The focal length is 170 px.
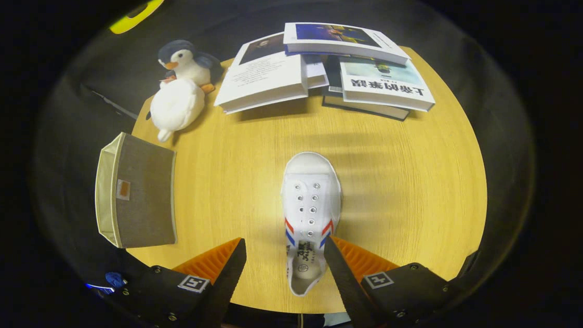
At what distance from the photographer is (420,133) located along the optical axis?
0.859 ft

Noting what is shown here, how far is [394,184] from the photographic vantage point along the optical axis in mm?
251

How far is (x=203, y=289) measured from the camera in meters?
0.051

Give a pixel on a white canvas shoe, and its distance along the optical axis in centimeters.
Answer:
[309,208], 21.5 centimeters

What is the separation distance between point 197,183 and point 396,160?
1.329 ft

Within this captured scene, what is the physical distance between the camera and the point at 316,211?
0.692 feet

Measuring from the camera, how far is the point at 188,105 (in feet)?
1.061

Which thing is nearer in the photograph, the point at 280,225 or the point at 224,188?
the point at 280,225

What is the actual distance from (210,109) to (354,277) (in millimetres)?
481

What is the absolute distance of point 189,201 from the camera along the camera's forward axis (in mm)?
329

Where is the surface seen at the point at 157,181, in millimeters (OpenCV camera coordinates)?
(-319, 41, 313)

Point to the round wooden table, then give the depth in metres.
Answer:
(403, 187), 0.245 metres

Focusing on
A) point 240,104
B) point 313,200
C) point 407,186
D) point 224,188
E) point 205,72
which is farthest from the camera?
point 205,72

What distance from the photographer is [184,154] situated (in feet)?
1.222

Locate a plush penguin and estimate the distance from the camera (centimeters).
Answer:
[183,86], 31.2 centimeters

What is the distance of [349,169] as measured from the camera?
27.7 cm

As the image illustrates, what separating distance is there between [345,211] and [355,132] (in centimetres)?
16.2

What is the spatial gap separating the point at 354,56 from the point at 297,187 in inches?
11.46

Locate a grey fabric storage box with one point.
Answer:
(135, 190)

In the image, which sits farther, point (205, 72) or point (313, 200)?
point (205, 72)

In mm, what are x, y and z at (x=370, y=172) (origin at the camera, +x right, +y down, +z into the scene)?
(134, 15, 268)
